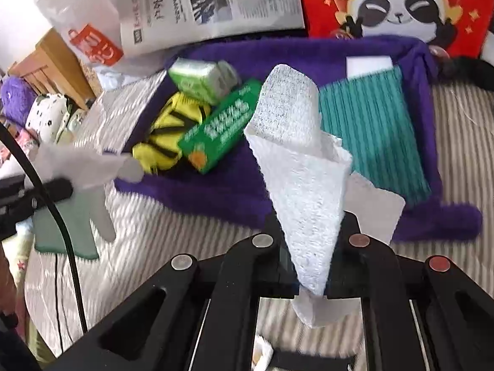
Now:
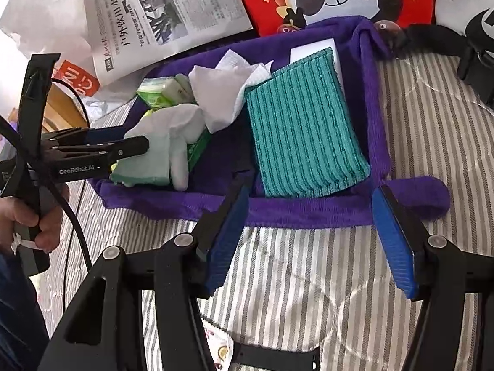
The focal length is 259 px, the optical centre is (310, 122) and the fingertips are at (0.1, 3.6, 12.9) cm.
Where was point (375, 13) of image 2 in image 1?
[430, 38]
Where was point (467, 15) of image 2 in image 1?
out of view
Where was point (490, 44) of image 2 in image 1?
out of view
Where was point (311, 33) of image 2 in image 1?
[368, 46]
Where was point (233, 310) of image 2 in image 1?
[271, 316]
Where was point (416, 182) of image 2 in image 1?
[461, 208]
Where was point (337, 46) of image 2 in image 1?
[390, 63]
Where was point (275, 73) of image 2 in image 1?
[338, 83]
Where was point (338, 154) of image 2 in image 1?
[401, 174]
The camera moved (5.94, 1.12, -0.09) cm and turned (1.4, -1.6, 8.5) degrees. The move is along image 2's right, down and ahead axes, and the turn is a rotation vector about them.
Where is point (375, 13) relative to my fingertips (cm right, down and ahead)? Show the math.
In image 1: (430, 38)
Lens distortion: too large to triangulate
Estimated depth ≈ 27.2 cm
Right of the camera ≈ 7.4 cm
Down from the camera ≈ -12.6 cm
Offset = (right, down, depth) − fingertips = (7.4, -12.6, 27.2) − (0.1, 3.6, 12.9) = (7.3, -16.2, 14.3) cm
Would the fingertips close on that exact spot? no
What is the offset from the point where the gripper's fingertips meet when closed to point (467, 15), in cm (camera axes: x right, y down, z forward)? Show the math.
In image 1: out of view, so can't triangulate
Estimated depth ≈ 21.2 cm
Right of the camera ≈ 16.0 cm
Down from the camera ≈ -10.9 cm
Offset = (right, down, depth) − fingertips = (16.0, -10.9, 21.2) − (0.1, 3.6, 12.9) = (15.9, -14.5, 8.3) cm
Would the fingertips close on that exact spot? no
